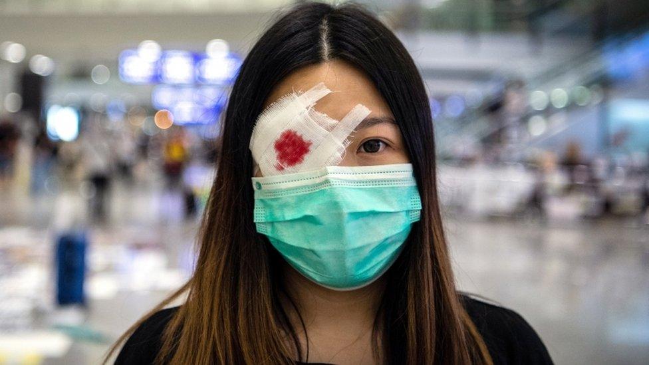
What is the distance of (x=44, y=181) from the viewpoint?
17.8 meters

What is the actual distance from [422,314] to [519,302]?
4627 millimetres

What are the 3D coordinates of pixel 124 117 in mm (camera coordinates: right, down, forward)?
(-7557, -2464, 24656)

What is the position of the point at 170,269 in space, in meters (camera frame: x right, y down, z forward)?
(-1.65, 0.93, 6.99)

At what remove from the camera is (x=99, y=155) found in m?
10.8

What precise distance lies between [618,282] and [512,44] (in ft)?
37.0

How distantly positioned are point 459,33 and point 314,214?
16.1 m

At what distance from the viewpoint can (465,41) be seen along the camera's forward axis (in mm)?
16797

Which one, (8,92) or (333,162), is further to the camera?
(8,92)

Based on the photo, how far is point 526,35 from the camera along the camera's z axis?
1661 centimetres

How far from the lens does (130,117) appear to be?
2595 cm

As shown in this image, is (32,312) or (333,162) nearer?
(333,162)

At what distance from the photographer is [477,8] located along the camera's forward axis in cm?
1583

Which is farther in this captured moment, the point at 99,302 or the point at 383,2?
the point at 383,2

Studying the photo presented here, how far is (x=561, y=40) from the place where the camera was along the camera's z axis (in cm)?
1662

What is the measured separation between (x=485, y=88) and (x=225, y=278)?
17.7 metres

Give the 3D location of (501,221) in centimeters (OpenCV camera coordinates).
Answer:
(340, 76, 1256)

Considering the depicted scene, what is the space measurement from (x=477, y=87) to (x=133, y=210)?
1129 centimetres

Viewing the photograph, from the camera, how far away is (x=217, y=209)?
4.71 feet

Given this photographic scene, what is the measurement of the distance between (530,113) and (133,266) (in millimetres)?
10745

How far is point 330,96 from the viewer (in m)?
1.34

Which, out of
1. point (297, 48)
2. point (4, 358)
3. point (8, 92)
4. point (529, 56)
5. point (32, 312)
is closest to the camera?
point (297, 48)

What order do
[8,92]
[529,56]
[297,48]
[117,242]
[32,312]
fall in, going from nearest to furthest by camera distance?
1. [297,48]
2. [32,312]
3. [117,242]
4. [529,56]
5. [8,92]
